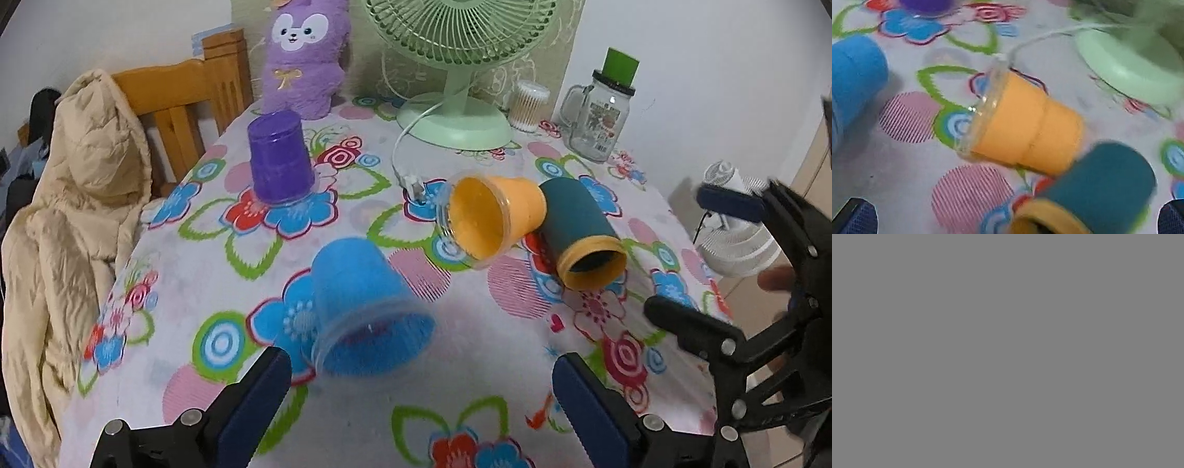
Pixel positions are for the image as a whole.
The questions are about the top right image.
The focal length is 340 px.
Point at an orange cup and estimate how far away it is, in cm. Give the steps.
Pixel: (1025, 125)
Opposite edges: (977, 109), (1079, 154)
Size in pixels = √((1079 − 977)² + (154 − 109)²) = 111 px
Physical size ≈ 8.2 cm
Distance from the camera = focal length × physical size / size in pixels = 340 × 8.2 / 111 = 25.1 cm
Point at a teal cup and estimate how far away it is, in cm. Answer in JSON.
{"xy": [1091, 213], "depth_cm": 19.3}
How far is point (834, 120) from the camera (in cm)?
19.0
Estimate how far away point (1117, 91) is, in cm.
38.2
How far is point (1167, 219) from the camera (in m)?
0.103
